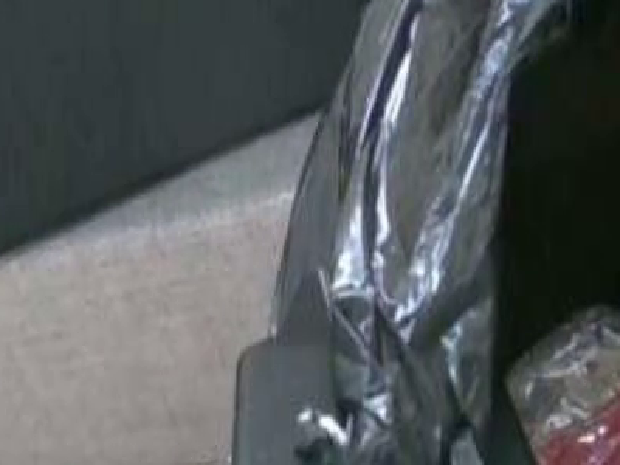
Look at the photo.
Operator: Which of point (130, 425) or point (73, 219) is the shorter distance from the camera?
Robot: point (73, 219)
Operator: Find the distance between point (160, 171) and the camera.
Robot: about 38.7 cm
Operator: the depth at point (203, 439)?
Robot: about 49.7 cm
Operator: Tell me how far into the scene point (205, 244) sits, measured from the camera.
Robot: about 40.1 cm
